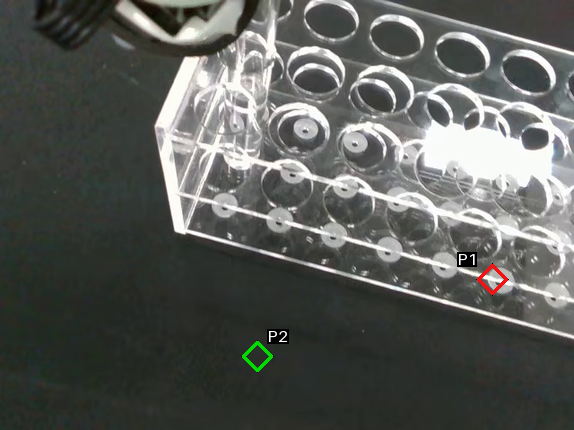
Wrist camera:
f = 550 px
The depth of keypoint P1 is twenty-three centimetres.
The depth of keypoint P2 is twenty-one centimetres.
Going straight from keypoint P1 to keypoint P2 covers ten centimetres.
